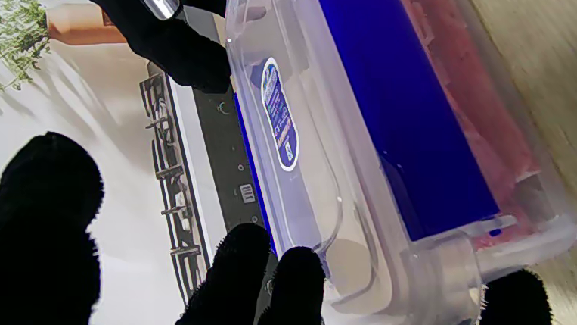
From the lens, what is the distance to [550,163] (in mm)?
154

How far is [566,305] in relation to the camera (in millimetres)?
158

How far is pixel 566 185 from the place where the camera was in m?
0.15

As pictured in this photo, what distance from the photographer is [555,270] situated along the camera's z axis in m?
0.16
